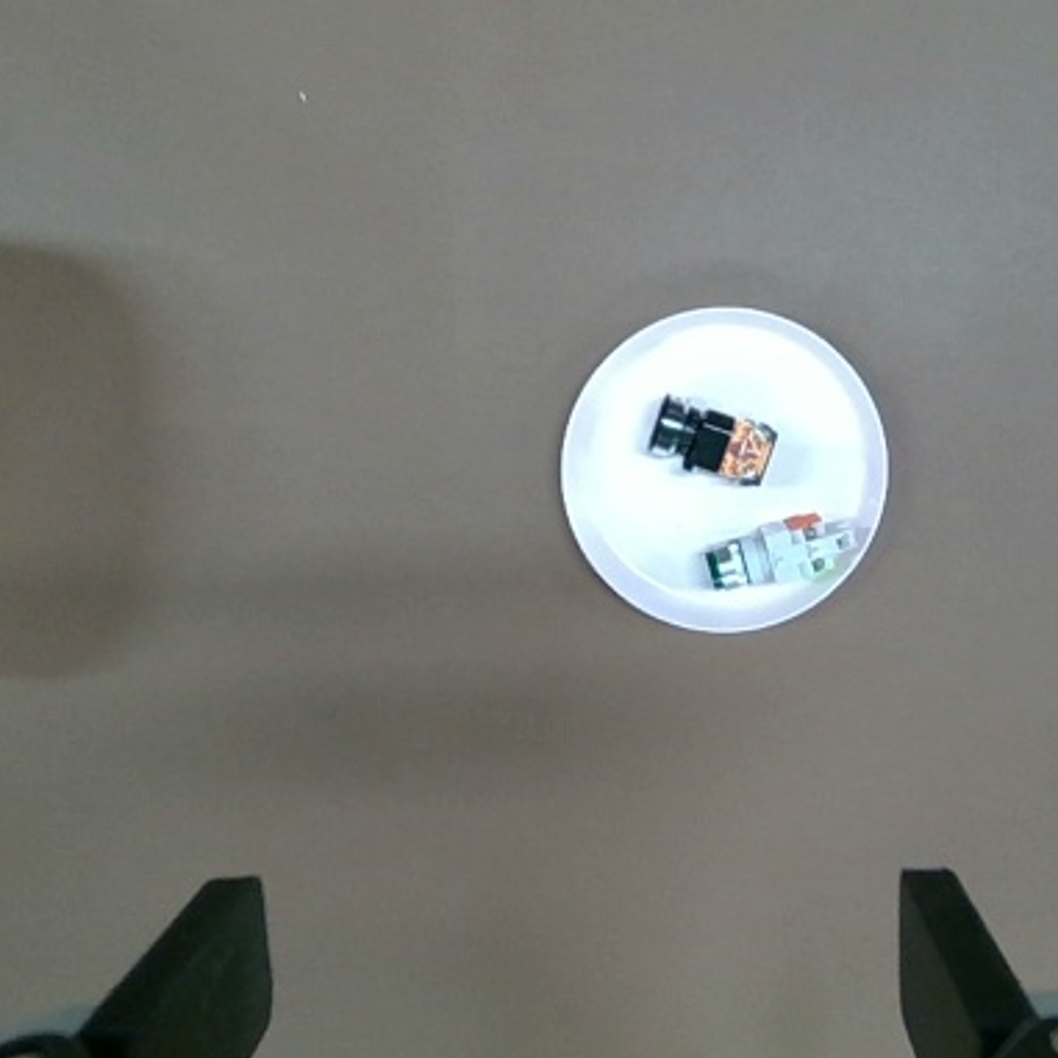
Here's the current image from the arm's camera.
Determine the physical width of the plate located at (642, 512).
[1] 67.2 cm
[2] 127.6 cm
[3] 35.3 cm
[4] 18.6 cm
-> [4]
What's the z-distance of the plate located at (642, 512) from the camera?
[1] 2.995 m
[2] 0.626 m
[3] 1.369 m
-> [2]
